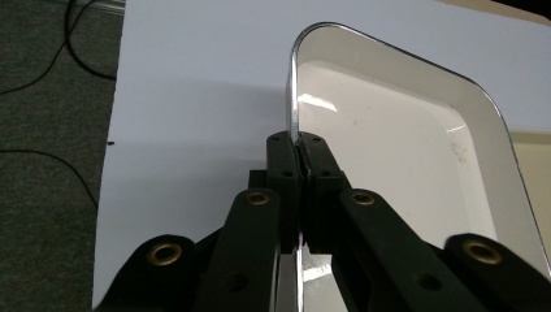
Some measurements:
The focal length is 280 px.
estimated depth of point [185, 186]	5.9 inches
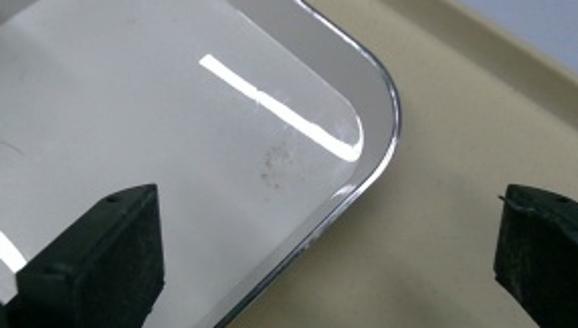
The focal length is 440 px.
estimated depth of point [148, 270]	3.4 inches
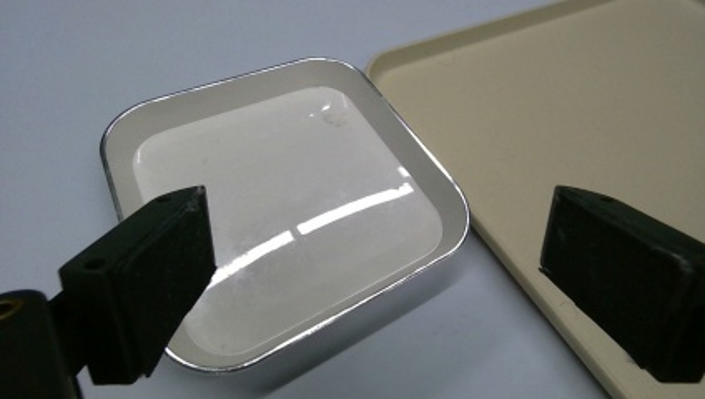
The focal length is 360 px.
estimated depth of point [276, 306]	6.4 inches
